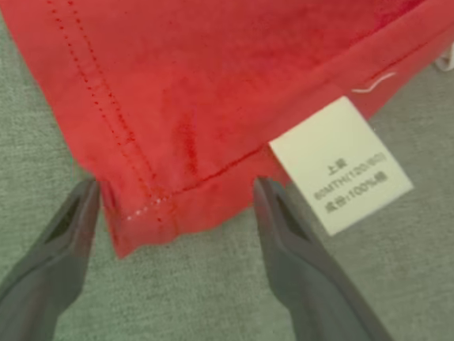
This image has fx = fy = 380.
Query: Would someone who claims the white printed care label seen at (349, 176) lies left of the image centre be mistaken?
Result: yes
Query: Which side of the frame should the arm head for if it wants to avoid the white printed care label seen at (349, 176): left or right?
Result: left
